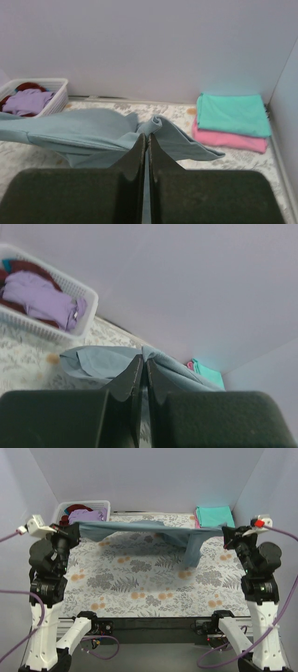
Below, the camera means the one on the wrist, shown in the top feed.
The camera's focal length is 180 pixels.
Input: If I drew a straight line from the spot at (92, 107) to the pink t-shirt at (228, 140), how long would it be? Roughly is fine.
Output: 59 cm
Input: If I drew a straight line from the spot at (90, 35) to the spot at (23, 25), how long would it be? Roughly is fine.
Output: 28 cm
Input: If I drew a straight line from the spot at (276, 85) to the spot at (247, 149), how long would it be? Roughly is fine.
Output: 26 cm
